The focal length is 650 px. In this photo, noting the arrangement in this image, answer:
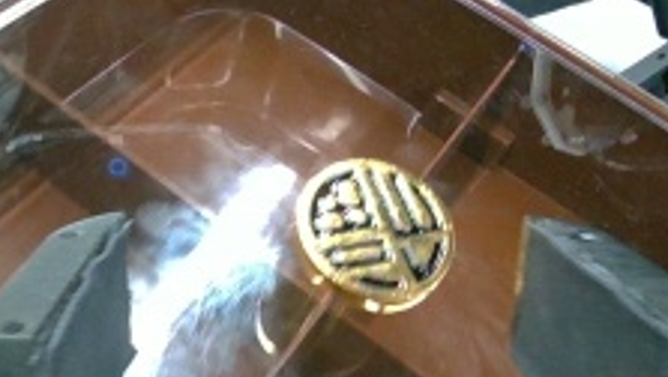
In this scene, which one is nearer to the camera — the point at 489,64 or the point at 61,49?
the point at 61,49

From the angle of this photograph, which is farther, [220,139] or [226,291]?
[220,139]

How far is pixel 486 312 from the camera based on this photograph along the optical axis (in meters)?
0.229

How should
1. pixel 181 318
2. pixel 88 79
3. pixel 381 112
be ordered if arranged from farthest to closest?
1. pixel 381 112
2. pixel 88 79
3. pixel 181 318

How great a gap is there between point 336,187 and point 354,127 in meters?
0.058

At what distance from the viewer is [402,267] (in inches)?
7.71

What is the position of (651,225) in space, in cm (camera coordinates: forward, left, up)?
(24.1, -11.1, -1.4)

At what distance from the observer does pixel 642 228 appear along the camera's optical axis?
0.800ft

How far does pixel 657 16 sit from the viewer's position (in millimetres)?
296

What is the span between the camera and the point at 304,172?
24.3 cm

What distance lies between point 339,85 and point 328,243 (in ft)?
0.306

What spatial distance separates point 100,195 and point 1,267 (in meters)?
0.039

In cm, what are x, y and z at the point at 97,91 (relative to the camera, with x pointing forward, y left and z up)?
(23.3, 8.7, 3.6)

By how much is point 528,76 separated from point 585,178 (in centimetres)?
4.4

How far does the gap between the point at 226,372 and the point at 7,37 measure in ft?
0.392

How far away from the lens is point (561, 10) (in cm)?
34.2

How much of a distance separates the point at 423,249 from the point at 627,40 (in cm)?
20.1

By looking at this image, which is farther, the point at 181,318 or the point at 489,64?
the point at 489,64

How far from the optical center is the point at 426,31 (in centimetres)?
24.4

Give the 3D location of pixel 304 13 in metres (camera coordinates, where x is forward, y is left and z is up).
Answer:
(0.268, 0.013, 0.071)

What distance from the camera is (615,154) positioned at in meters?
0.234

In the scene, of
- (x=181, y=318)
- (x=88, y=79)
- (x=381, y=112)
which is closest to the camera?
(x=181, y=318)

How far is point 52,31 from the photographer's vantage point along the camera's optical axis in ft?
0.655
